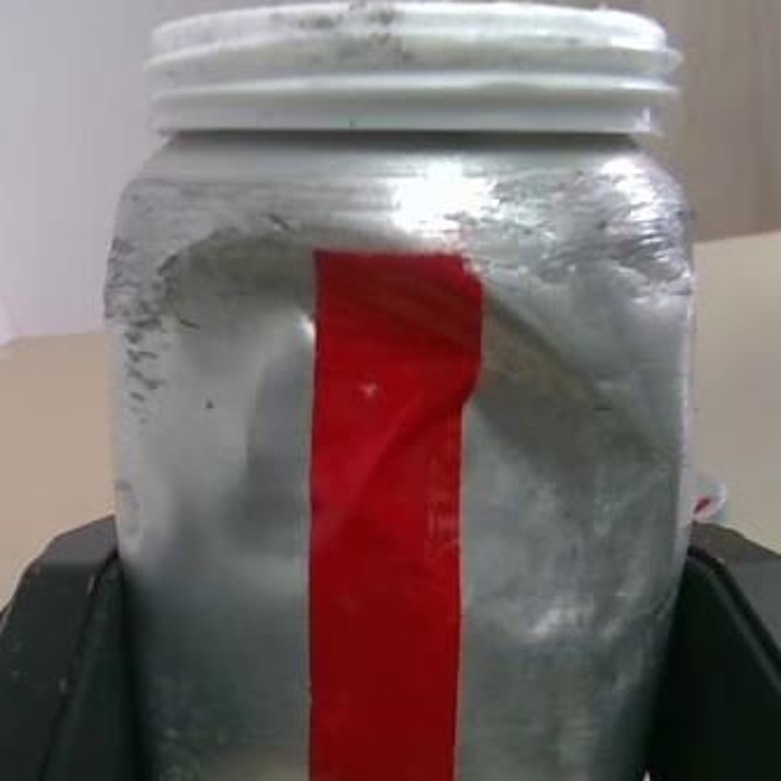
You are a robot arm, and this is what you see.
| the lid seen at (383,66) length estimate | 3.9 centimeters |
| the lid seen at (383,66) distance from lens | 6.2 centimeters |
